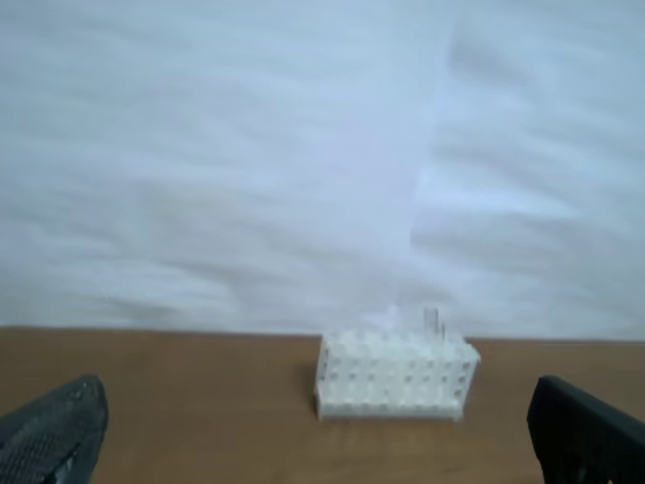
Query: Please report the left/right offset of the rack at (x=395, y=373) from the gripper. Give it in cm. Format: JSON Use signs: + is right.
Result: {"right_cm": 7.3}
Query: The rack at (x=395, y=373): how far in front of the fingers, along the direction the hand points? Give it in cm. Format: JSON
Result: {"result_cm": 31.5}
